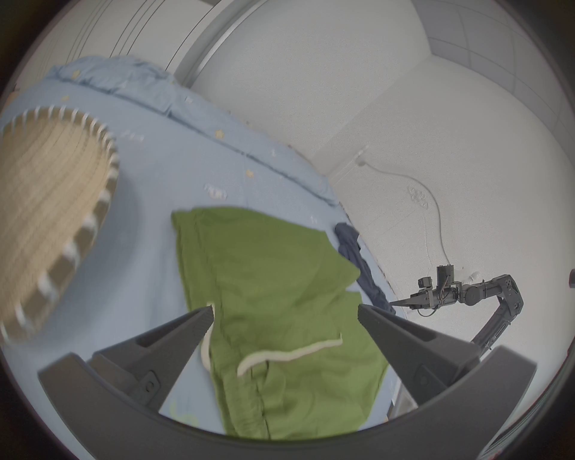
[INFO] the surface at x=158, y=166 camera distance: 0.220 m
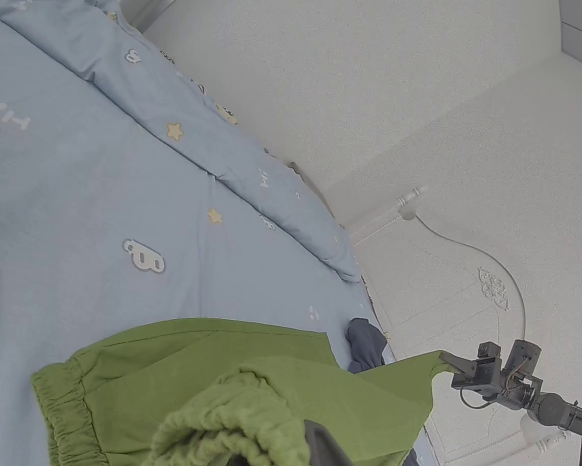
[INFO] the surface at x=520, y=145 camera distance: 1.263 m
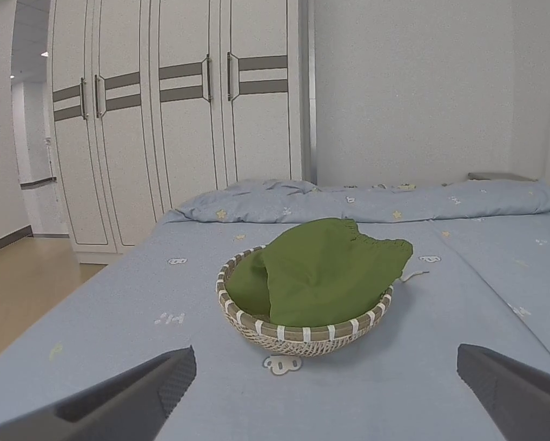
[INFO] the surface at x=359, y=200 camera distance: 0.962 m
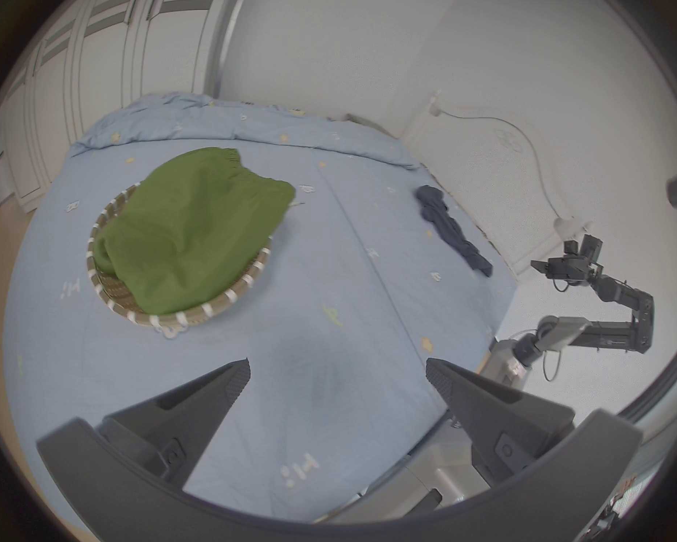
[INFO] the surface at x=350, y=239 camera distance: 0.442 m
